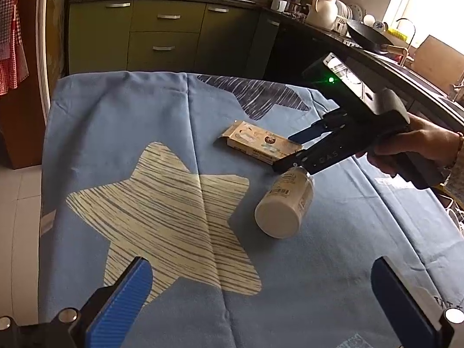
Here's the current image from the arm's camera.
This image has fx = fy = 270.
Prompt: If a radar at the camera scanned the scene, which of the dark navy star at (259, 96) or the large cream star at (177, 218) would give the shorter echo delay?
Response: the large cream star

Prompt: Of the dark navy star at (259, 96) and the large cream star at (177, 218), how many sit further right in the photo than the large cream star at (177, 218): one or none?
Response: one

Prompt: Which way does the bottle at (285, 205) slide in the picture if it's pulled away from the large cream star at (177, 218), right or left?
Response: right

